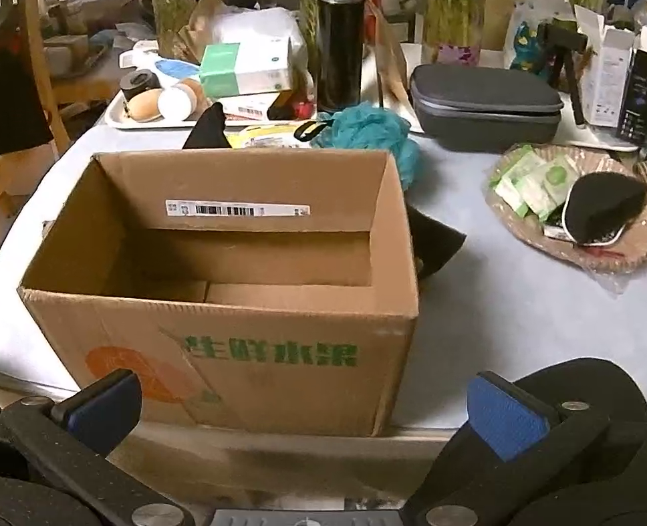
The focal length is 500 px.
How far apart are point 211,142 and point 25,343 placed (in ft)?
0.966

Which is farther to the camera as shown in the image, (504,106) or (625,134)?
(625,134)

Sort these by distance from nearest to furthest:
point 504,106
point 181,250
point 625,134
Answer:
point 181,250 → point 504,106 → point 625,134

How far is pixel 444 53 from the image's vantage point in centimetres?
76.6

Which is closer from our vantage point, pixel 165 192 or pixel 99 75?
pixel 165 192

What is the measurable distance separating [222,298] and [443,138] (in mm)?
365

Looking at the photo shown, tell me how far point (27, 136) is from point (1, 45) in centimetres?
20.9

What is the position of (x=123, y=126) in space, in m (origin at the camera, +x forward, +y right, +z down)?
(0.713, -0.308, -0.211)

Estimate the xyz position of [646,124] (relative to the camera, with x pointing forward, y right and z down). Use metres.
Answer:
(0.635, 0.500, -0.210)

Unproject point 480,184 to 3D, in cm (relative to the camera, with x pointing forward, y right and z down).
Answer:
(62.5, 20.5, -10.2)

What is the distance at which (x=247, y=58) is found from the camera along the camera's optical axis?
0.685m

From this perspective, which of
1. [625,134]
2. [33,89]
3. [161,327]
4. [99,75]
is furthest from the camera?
[99,75]

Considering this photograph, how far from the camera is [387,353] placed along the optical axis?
0.309 meters

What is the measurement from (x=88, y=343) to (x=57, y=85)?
0.976 m

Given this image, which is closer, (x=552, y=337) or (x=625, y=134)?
(x=552, y=337)

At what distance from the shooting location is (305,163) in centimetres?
40.2

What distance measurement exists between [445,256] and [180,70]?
1.798 ft

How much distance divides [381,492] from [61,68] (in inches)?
45.01

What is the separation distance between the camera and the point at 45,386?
1.427 feet

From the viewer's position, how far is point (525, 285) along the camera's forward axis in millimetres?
512

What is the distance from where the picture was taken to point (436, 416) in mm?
416

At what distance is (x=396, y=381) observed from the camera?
33.5 cm

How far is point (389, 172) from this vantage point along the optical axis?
1.269 feet
